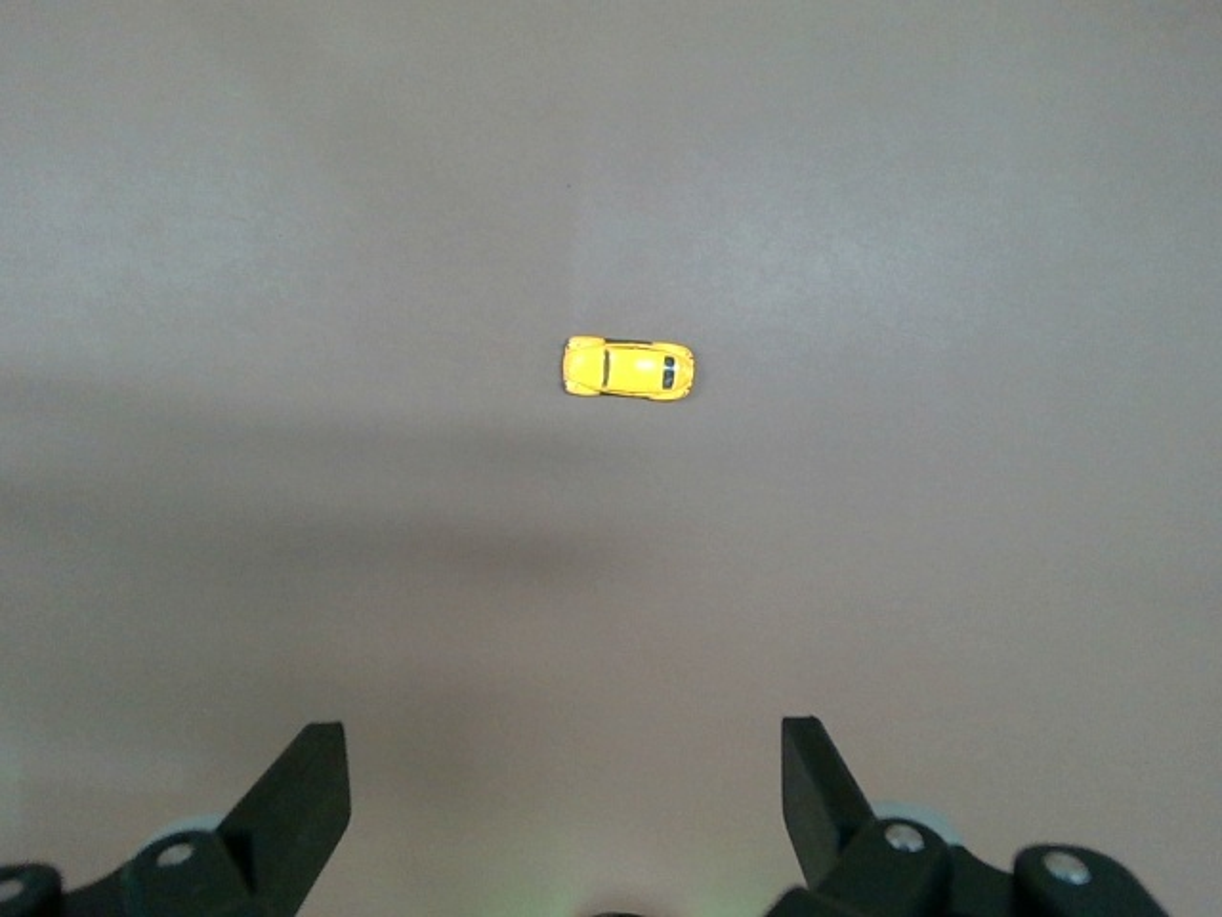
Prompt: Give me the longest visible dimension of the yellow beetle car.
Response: It's about 103 millimeters long.

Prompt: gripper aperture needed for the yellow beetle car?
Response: I'd estimate 43 millimeters.

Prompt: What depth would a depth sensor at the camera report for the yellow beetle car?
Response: Estimated at 572 millimeters.

